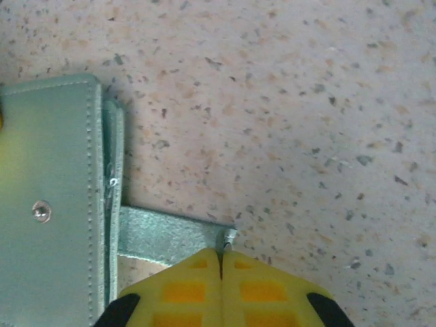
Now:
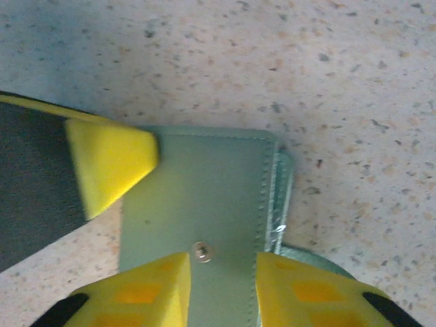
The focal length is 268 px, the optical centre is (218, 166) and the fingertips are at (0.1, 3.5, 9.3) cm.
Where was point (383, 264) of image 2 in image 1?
[237, 217]
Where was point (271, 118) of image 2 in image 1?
[115, 72]
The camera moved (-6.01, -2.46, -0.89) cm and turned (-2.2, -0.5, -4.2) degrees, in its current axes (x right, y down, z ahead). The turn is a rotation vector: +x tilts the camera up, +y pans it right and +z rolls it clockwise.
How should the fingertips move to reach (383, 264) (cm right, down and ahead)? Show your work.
In image 1: (237, 217)
Lens distortion: small
With the camera's turn undone = (237, 217) rotated by (2.2, 0.5, 4.2) degrees = (236, 208)
Shift in x = 236 - 383 = -147 px
Pixels from centre = 236 - 218 = 18 px
Depth = (focal length * move right - pixels from centre * move ahead) / shift = (268 * (-6.01) - 18 * (-0.89)) / (-147) = (-1610.68 - (-16.02)) / (-147) = -1594.66 / (-147) = 10.8 cm
Right of the camera = (x - centre x) * depth / focal length = (383 - 218) * 10.8 / 268 = 6.6 cm
Down from the camera = (y - centre y) * depth / focal length = (264 - 166) * 10.8 / 268 = 3.9 cm
Offset = (right, down, depth) - fingertips = (6.6, 3.9, 10.8) - (0.1, 3.5, 9.3) = (6.5, 0.4, 1.5) cm
Would closing now pinch that exact spot? no
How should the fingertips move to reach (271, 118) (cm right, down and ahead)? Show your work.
In image 1: (115, 72)
Lens distortion: small
With the camera's turn undone = (115, 72) rotated by (2.2, 0.5, 4.2) degrees = (124, 53)
Shift in x = 124 - 271 = -147 px
Pixels from centre = 124 - 218 = -94 px
Depth = (focal length * move right - pixels from centre * move ahead) / shift = (268 * (-6.01) - (-94) * (-0.89)) / (-147) = (-1610.68 - 83.66) / (-147) = -1694.34 / (-147) = 11.5 cm
Right of the camera = (x - centre x) * depth / focal length = (271 - 218) * 11.5 / 268 = 2.3 cm
Down from the camera = (y - centre y) * depth / focal length = (118 - 166) * 11.5 / 268 = -2.1 cm
Offset = (right, down, depth) - fingertips = (2.3, -2.1, 11.5) - (0.1, 3.5, 9.3) = (2.2, -5.6, 2.2) cm
Would closing now pinch that exact spot? no
